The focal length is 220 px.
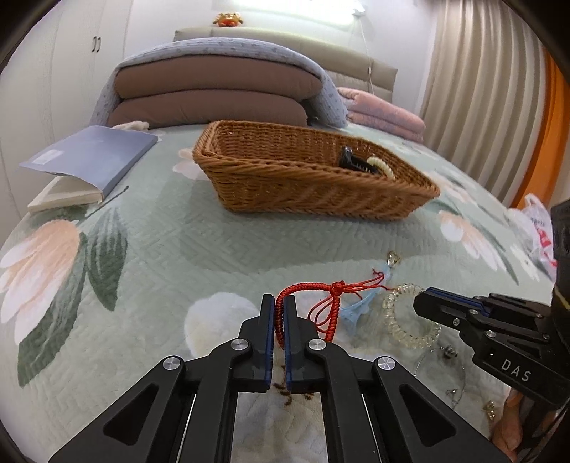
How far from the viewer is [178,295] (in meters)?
0.14

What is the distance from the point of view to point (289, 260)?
0.18 m

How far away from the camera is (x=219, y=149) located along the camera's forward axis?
0.26m

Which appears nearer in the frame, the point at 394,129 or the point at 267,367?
the point at 267,367

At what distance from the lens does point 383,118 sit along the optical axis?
110.2 cm

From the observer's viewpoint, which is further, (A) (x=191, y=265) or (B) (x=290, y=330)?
(A) (x=191, y=265)

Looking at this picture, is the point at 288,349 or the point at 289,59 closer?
the point at 288,349

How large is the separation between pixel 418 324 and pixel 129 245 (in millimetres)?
253

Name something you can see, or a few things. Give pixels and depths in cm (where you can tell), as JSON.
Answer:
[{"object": "red braided cord bracelet", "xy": [314, 303]}, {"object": "green floral quilt", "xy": [178, 249], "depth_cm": 16.9}, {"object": "black hair clip", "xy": [351, 162]}]

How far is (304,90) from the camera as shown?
559 mm

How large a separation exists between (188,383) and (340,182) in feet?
0.57

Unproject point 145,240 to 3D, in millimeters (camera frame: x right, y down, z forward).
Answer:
(-121, -3, 169)

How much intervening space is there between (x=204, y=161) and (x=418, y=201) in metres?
0.23

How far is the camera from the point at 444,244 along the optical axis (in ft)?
0.79

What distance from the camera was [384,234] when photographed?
232mm

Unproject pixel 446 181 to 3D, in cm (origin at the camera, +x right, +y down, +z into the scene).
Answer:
(54.0, -20.2, 54.4)

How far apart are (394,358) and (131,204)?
29.0cm

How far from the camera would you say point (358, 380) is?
2.50 inches
